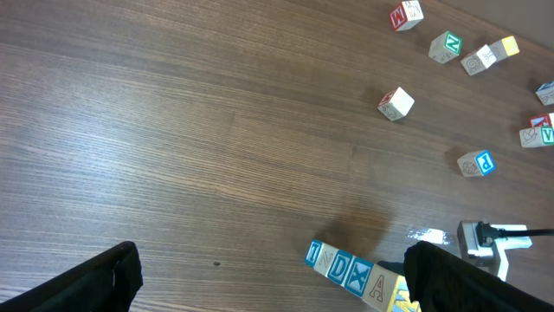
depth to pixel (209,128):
332 mm.
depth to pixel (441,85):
436 mm.
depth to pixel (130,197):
299 mm.
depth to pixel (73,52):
304 mm.
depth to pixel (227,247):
318 mm.
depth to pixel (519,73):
487 mm.
